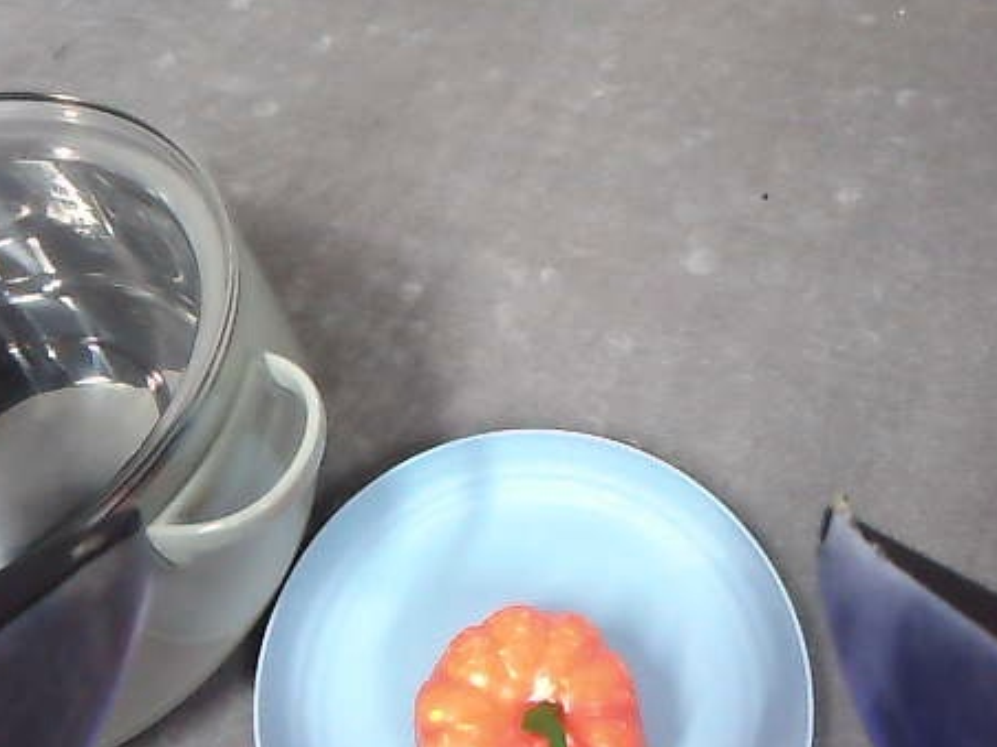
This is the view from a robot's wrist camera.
**from the fingertips, is the plate at pixel <426, 569> under 0.4 meters away
1: Yes
2: No**
1: Yes

**In the wrist-mounted camera's picture, how far above or below the tool's aim does the pumpkin at pixel <532, 710> appear?
1: down 0.152 meters
2: up 0.152 meters**
1: down 0.152 meters

**find the forward offset of the pumpkin at pixel <532, 710> from the fingertips along the gripper's pointing direction
1: 0.138 meters
2: 0.205 meters**
1: 0.138 meters

**Q: lateral offset of the pumpkin at pixel <532, 710> from the end effector's fingertips.**
right 0.015 meters

